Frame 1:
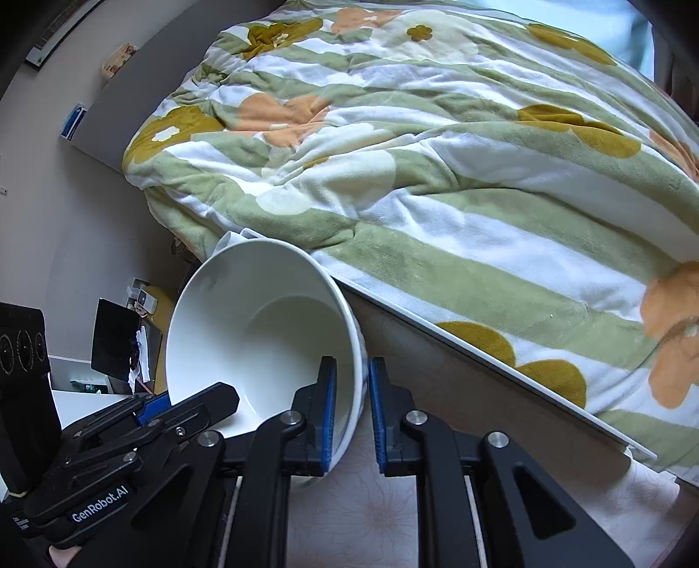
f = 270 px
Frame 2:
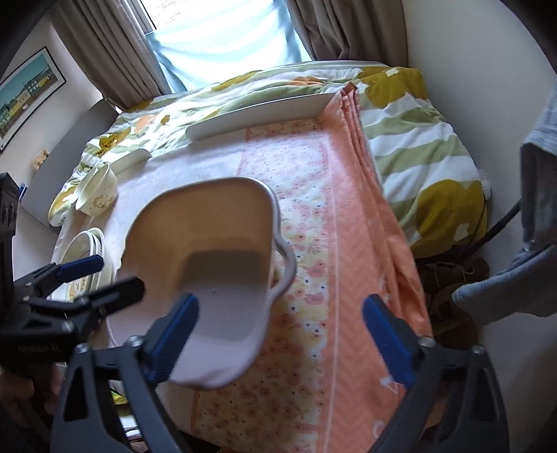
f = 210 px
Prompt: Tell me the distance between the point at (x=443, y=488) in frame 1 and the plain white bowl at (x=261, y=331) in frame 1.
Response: About 136 millimetres

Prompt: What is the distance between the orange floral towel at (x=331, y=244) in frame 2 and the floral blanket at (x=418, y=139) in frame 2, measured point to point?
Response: About 461 millimetres

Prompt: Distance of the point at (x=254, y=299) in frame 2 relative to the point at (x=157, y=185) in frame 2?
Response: About 262 millimetres

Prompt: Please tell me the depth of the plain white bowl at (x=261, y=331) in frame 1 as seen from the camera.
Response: About 159 millimetres

